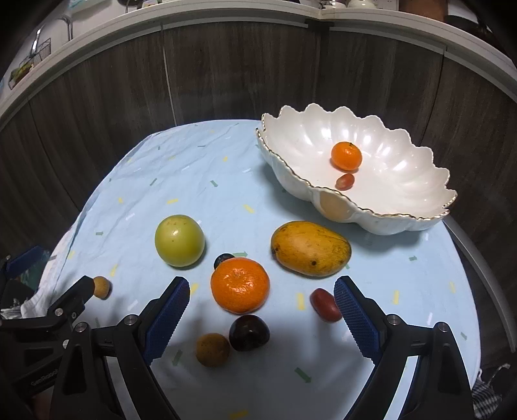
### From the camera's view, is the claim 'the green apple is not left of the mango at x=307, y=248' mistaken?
yes

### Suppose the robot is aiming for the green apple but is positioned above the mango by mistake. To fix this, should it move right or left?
left

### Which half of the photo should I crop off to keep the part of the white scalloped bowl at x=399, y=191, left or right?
left

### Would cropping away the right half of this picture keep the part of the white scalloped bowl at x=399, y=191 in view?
no

